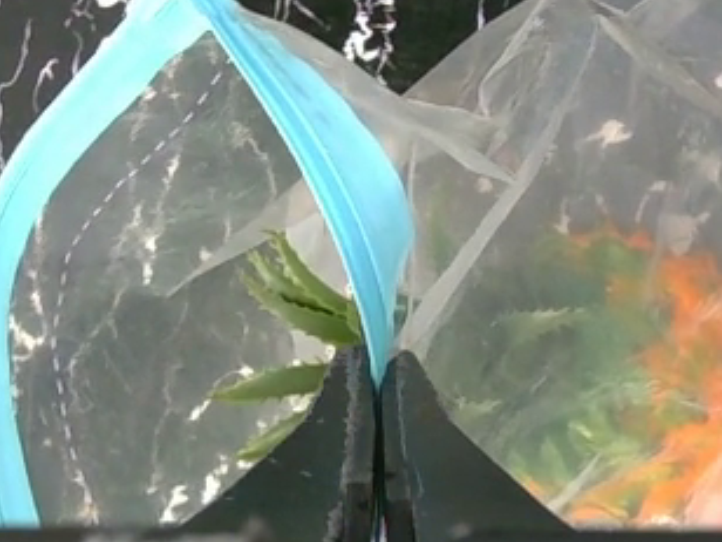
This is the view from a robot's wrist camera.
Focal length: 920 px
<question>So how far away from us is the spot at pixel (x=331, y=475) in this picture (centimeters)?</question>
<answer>9.2 centimeters</answer>
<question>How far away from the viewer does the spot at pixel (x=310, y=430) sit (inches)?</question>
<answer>4.2 inches</answer>
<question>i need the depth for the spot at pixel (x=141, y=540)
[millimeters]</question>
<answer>35 millimeters</answer>
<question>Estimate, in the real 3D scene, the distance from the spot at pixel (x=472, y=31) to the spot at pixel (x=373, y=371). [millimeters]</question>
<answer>280 millimeters</answer>
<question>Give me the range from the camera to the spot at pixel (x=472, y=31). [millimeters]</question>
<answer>383 millimeters</answer>
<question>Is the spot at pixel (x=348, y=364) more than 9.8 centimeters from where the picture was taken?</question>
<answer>yep</answer>
